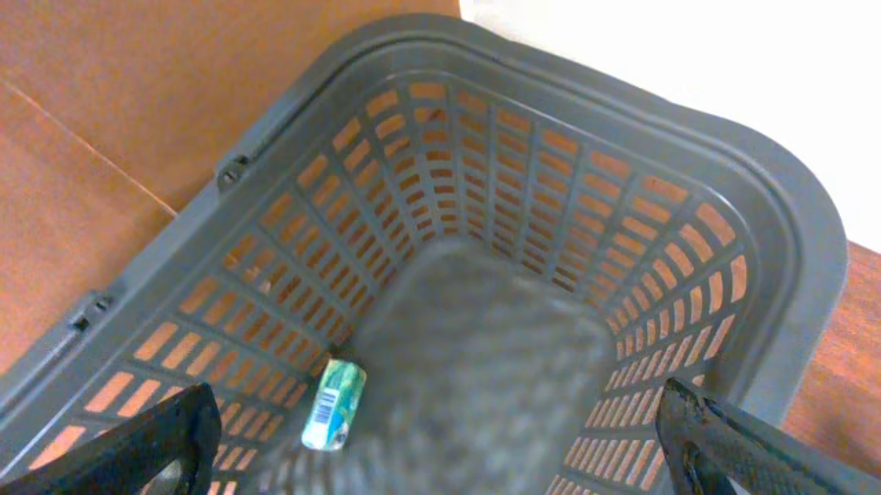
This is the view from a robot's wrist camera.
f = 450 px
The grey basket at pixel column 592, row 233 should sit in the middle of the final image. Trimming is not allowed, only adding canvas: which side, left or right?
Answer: Right.
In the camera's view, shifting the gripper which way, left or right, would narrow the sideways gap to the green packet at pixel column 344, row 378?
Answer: Left.
